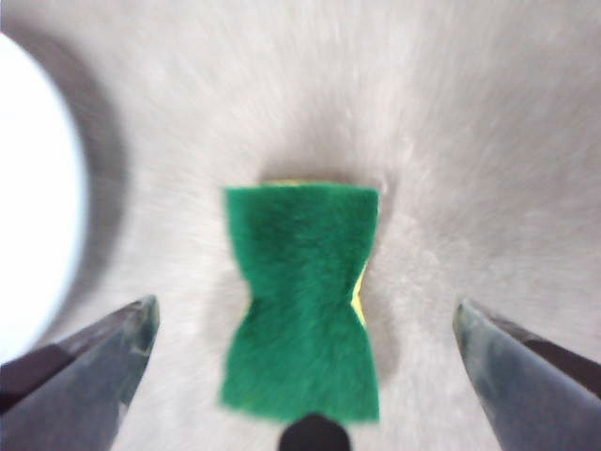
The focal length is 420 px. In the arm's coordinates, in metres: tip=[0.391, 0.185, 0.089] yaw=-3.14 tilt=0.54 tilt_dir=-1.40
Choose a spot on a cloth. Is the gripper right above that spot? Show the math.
Cloth: at (301, 302)
Going straight down, the gripper lands at: (315, 303)
Gap right in the image: about -0.006 m
Gap up in the image: about 0.000 m
Image right, in the arm's axes = (cos(yaw), sin(yaw)) = (cos(-3.14), sin(-3.14)) = (-1.000, -0.002)
Image up, in the arm's axes = (-sin(yaw), cos(yaw)) = (0.002, -1.000)
Move = gap right * image right + gap up * image up = -0.006 * (-1.000, -0.002) + 0.000 * (0.002, -1.000) = (0.006, 0.000) m
New position = tip + move = (0.391, 0.185) + (0.006, 0.000) = (0.397, 0.185) m
Length of the move = sqrt(0.006^2 + 0.000^2) = 0.006 m
Lined up (within 0.02 m)? 0.006 < 0.02, so yes
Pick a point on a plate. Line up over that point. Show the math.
Plate: at (32, 196)
Going straight down, the gripper lands at: (315, 303)
Gap right in the image: about -0.149 m
Gap up in the image: about 0.051 m
Image right, in the arm's axes = (cos(yaw), sin(yaw)) = (cos(-3.14), sin(-3.14)) = (-1.000, -0.002)
Image up, in the arm's axes = (-sin(yaw), cos(yaw)) = (0.002, -1.000)
Move = gap right * image right + gap up * image up = -0.149 * (-1.000, -0.002) + 0.051 * (0.002, -1.000) = (0.149, -0.051) m
New position = tip + move = (0.391, 0.185) + (0.149, -0.051) = (0.540, 0.134) m
Length of the move = sqrt(0.149^2 + (-0.051)^2) = 0.157 m
Lined up before the move (within 0.02 m)? 0.157 >= 0.02, so no
